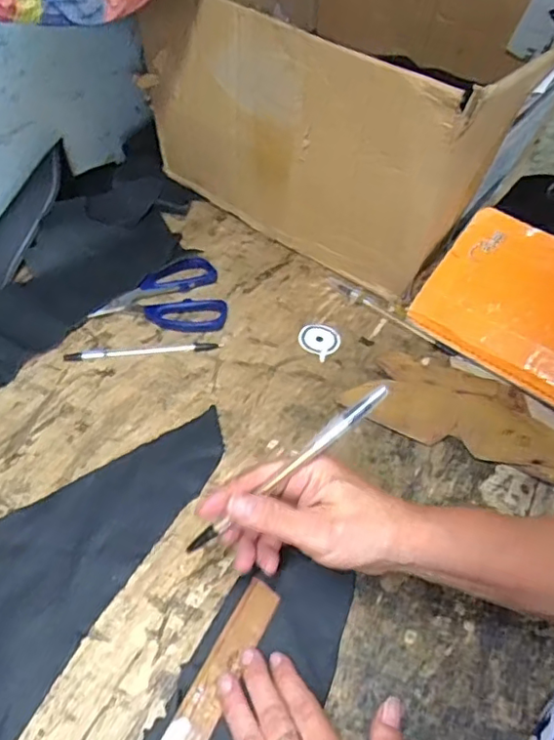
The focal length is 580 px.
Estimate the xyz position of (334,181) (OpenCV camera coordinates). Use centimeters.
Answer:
(5.3, -17.8, 53.6)

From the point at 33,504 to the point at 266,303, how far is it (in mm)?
285

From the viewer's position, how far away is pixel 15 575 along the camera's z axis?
1.292 ft

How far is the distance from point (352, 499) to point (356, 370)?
21.6 centimetres

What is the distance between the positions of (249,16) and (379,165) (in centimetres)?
16.6

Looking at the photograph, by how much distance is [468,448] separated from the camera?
49.0 centimetres

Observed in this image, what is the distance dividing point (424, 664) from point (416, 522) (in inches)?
4.19

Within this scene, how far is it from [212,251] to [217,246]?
1.1 centimetres

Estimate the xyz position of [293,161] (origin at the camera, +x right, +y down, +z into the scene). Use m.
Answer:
(0.015, -0.200, 0.546)

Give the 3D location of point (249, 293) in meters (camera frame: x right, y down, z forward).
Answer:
(-0.029, -0.081, 0.601)

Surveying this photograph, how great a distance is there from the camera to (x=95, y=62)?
0.620 meters

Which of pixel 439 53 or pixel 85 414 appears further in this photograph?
pixel 439 53

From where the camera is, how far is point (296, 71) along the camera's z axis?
48.0 cm

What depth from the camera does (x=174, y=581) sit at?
40.6 cm

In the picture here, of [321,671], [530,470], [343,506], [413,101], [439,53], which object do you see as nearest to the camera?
[343,506]

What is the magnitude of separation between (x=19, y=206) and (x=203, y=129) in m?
0.207

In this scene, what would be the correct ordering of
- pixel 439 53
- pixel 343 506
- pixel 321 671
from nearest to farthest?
pixel 343 506 → pixel 321 671 → pixel 439 53

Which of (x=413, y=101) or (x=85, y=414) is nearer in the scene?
(x=413, y=101)

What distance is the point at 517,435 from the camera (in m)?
0.495

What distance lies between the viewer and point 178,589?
402 mm

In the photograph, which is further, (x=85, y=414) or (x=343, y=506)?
(x=85, y=414)

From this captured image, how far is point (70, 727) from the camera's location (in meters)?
0.347

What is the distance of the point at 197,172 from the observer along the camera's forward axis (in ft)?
2.154
